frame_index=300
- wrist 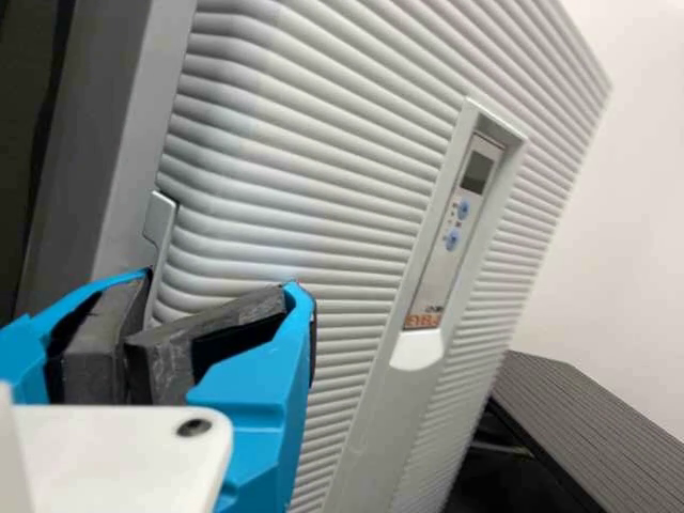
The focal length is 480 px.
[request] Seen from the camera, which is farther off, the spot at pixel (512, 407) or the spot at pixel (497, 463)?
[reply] spot at pixel (497, 463)
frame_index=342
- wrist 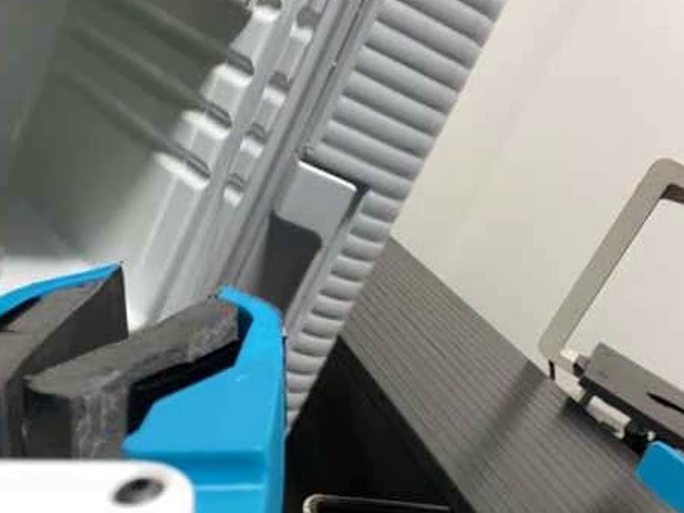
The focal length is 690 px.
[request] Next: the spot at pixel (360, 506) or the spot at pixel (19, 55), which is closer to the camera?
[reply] spot at pixel (19, 55)
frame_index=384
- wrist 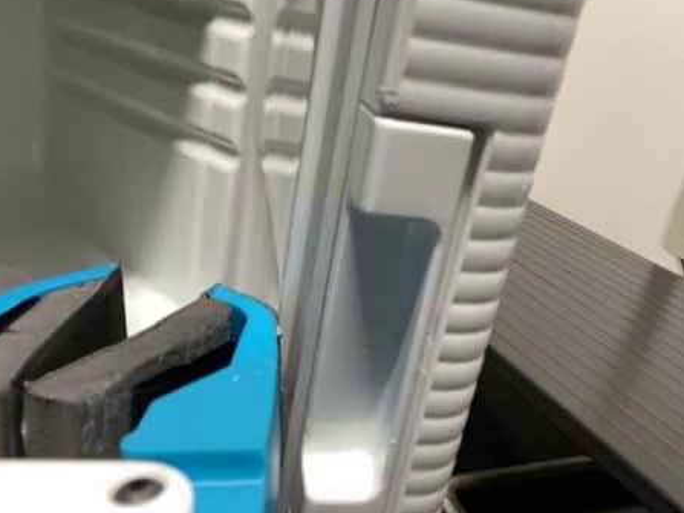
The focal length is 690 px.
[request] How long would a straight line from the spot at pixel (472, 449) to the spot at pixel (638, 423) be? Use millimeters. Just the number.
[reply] 164
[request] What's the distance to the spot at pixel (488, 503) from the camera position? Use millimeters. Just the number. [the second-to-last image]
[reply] 411
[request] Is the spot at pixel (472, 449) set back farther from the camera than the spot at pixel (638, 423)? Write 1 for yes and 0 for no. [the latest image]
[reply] 1
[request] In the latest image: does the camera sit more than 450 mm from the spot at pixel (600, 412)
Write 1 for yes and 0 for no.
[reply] 0
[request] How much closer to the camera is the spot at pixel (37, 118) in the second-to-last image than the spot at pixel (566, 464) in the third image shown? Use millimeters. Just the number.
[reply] 133
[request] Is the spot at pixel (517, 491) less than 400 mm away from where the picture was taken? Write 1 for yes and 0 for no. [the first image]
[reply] 0
